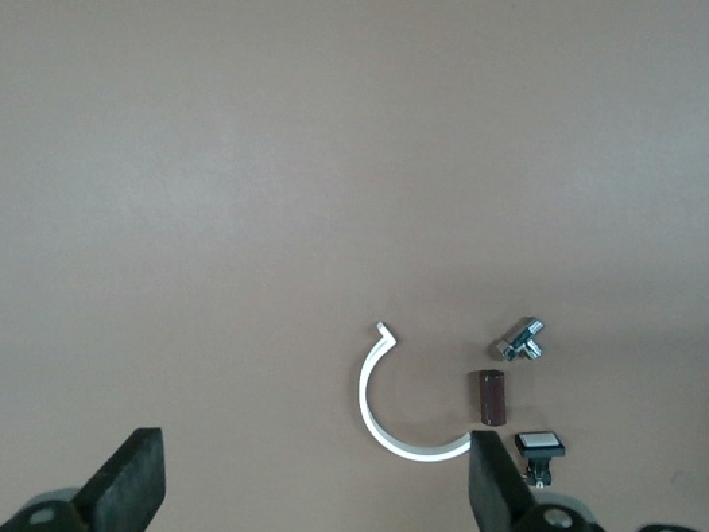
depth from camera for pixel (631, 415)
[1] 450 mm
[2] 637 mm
2
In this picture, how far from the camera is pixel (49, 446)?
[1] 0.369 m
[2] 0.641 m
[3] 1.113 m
2
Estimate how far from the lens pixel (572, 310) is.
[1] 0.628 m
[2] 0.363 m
1
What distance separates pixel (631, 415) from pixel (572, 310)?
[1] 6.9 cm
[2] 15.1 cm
2
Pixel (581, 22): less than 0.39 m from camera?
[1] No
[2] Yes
1
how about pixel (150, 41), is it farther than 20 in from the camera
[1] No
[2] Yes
2
